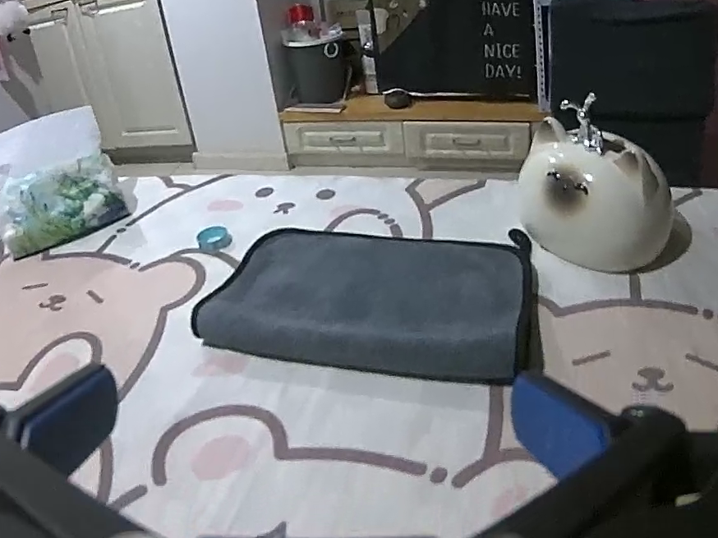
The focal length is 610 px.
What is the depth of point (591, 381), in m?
0.45
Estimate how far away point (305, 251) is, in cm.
65.7
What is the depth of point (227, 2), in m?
2.25
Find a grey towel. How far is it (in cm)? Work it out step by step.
Location: (373, 304)
Endpoints: (198, 304), (532, 307)
Size in pixels = √((532 - 198)² + (307 - 304)²) = 334 px
Actual size ≈ 30.5 cm
Depth = focal length · actual size / size in pixels = 610 · 30.5 / 334 = 55.7 cm
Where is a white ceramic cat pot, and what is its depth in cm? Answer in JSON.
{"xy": [592, 196], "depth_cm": 53.5}
